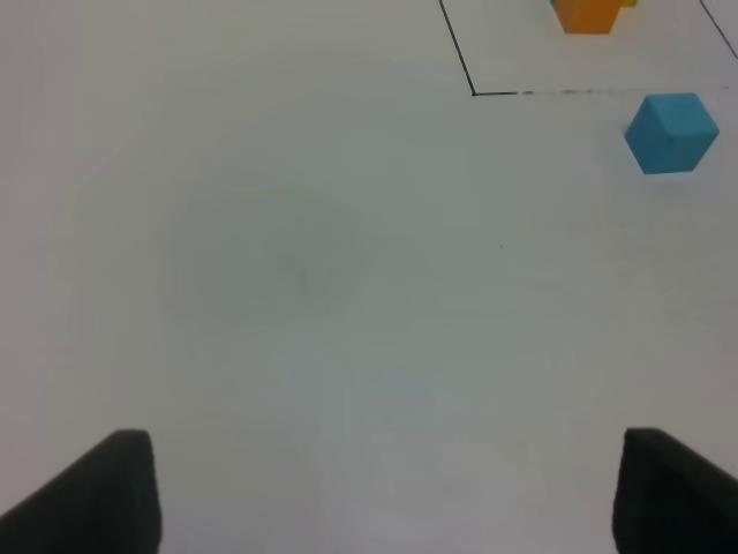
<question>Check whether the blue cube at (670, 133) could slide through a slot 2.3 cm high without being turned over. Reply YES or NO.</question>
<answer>NO</answer>
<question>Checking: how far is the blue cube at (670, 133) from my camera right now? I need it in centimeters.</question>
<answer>approximately 46.4 cm</answer>
